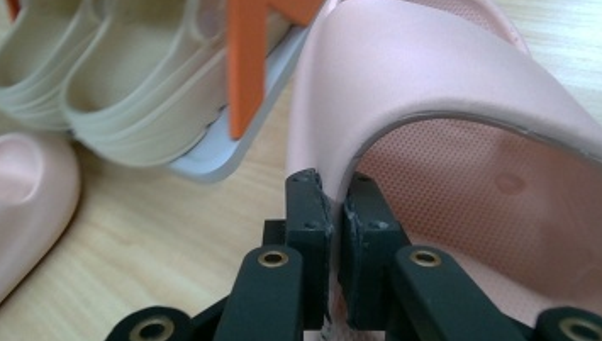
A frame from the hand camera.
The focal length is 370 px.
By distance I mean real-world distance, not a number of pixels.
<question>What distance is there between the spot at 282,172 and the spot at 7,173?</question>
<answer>0.198 m</answer>
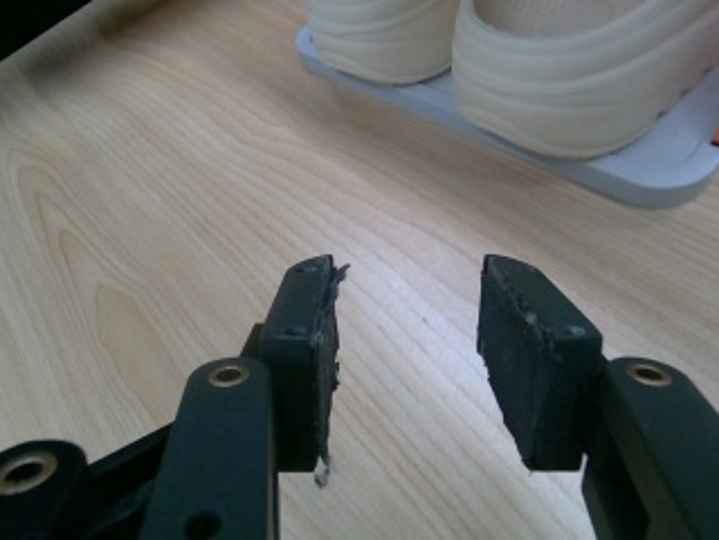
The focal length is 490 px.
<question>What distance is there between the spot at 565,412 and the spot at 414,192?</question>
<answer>0.164 m</answer>
